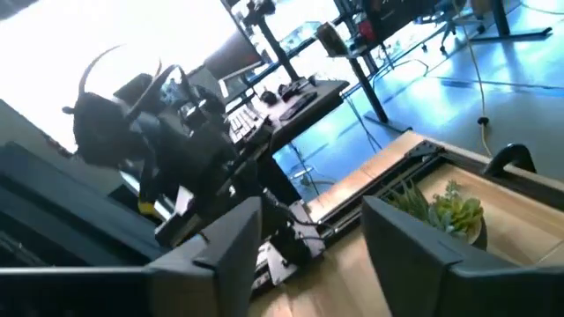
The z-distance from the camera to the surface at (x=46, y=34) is 112.0 centimeters.
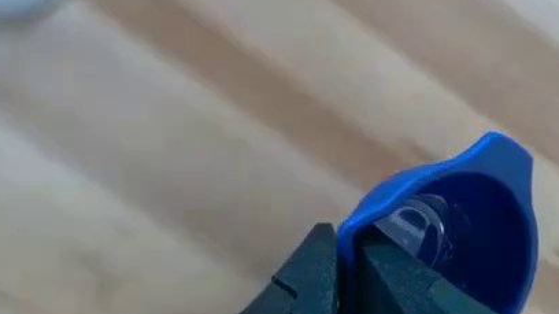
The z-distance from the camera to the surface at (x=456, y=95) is 14.5 centimeters.
